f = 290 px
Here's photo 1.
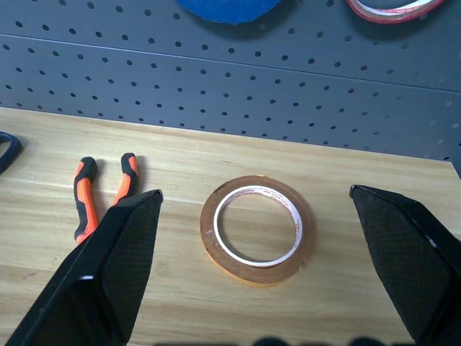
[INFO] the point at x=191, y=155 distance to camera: 0.309 m.
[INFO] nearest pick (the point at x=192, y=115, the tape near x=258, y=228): The tape near x=258, y=228.
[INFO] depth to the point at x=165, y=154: 0.306 m.
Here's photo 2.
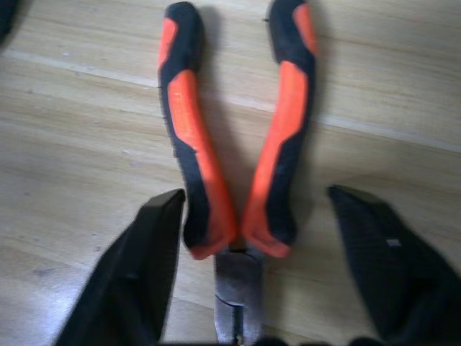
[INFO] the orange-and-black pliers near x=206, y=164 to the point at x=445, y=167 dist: 0.091 m.
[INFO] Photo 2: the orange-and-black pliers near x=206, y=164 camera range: 0.100 m.
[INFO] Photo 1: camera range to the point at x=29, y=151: 0.293 m.
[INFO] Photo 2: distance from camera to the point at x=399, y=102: 0.111 m.
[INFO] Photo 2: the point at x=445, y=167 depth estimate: 0.107 m.
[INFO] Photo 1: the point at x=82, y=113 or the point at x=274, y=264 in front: The point at x=274, y=264.
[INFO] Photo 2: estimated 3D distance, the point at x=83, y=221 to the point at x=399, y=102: 0.137 m.
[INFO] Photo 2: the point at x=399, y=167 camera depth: 0.108 m.
